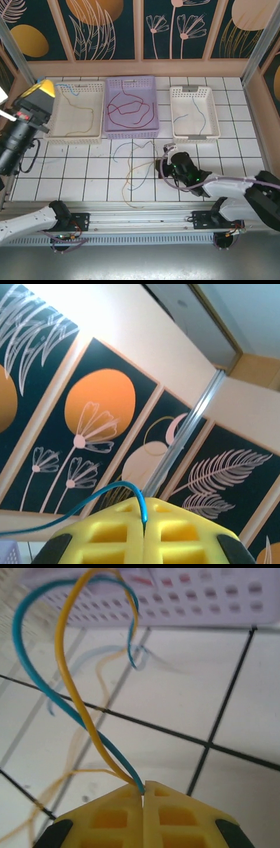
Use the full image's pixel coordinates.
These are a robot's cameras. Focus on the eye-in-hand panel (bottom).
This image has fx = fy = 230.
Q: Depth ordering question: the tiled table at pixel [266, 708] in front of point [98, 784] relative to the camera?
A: yes
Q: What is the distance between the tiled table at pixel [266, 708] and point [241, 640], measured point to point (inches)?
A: The distance is about 2.5 inches.
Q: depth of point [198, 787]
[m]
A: Somewhere near 0.148 metres.
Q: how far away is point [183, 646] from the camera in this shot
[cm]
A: 20.7 centimetres or so.
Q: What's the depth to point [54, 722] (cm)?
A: 24.0 centimetres from the camera.
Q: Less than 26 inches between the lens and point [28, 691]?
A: yes
